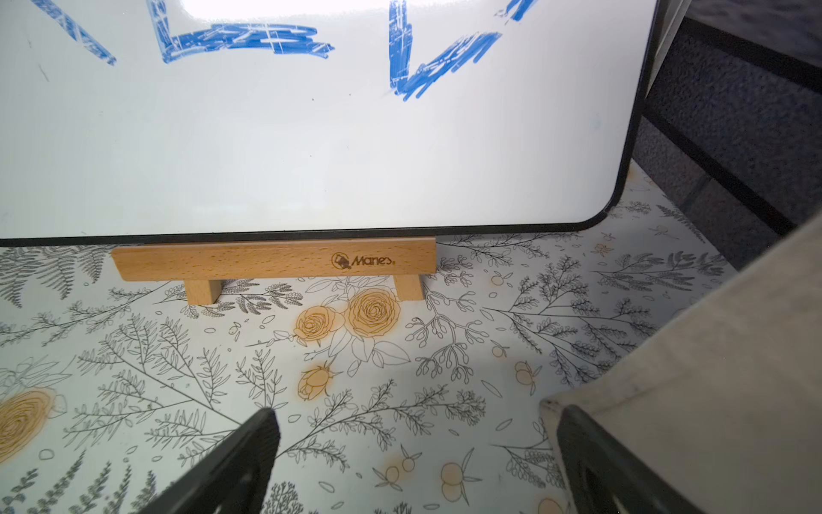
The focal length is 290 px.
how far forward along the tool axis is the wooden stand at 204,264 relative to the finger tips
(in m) Measured along the approach axis, the fingertips are short of the wooden stand at 204,264 by 0.087 m.
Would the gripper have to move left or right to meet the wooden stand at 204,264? The lateral correction needed for the wooden stand at 204,264 is to the left.
